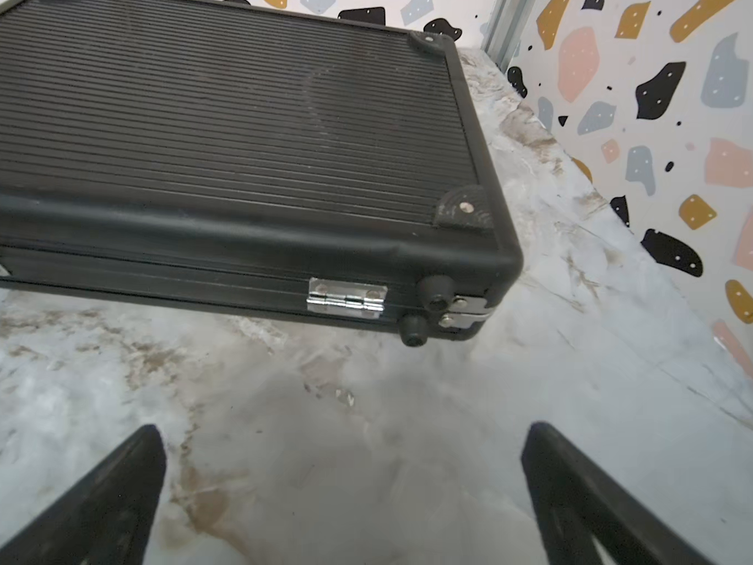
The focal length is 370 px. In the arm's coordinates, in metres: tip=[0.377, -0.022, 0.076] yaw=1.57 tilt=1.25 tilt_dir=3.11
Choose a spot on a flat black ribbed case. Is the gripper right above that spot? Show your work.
Flat black ribbed case: at (169, 132)
Spot straight below the gripper: (330, 501)
Offset right in the picture ≈ -0.082 m
Offset up in the picture ≈ 0.115 m
Picture right, in the arm's axes = (cos(yaw), sin(yaw)) = (cos(1.57), sin(1.57)) = (0.001, 1.000)
Picture up, in the arm's axes = (-sin(yaw), cos(yaw)) = (-1.000, 0.001)
Move = offset right × picture right + offset up × picture up = -0.082 × (0.001, 1.000) + 0.115 × (-1.000, 0.001) = (-0.115, -0.082) m
New position = tip + move = (0.377, -0.022) + (-0.115, -0.082) = (0.262, -0.104) m
Distance to move = √((-0.115)² + (-0.082)²) = 0.141 m
Lined up (within 0.02 m)? 0.141 ≥ 0.02, so no
